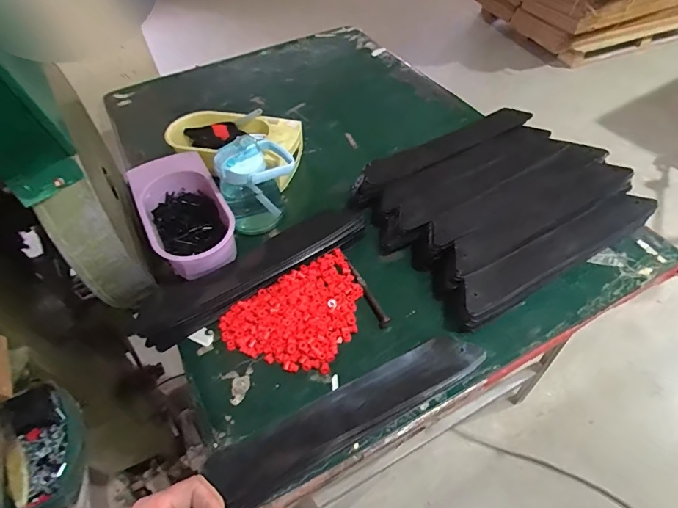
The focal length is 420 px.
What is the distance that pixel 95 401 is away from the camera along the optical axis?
0.853m

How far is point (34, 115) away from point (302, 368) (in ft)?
1.501

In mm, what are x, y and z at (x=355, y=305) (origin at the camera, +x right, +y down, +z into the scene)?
(28, 87, 708)

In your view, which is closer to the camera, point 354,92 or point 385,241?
point 385,241

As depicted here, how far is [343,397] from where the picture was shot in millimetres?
550

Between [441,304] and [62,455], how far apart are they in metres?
0.596

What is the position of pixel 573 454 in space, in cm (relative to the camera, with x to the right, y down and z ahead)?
(71.2, 60.9, 127.5)

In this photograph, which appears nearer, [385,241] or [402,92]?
[385,241]

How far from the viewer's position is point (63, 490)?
0.545 m

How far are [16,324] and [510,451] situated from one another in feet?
4.249

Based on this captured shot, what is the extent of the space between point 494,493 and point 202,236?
42.90 inches

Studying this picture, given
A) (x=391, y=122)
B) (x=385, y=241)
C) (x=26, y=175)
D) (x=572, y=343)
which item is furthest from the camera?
(x=572, y=343)

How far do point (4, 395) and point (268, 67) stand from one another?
1016 millimetres

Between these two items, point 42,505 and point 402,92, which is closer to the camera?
point 42,505

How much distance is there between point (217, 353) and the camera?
66.2cm

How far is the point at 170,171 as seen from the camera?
0.833 meters

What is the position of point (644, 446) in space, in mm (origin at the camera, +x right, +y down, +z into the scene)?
(902, 568, 1239)

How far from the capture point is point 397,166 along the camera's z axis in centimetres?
83.9

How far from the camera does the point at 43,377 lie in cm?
66.1

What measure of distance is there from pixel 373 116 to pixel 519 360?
72.6 cm

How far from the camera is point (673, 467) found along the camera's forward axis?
1188 millimetres

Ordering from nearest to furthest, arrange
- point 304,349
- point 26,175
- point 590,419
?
point 26,175 → point 304,349 → point 590,419

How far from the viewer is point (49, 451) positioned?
22.87 inches
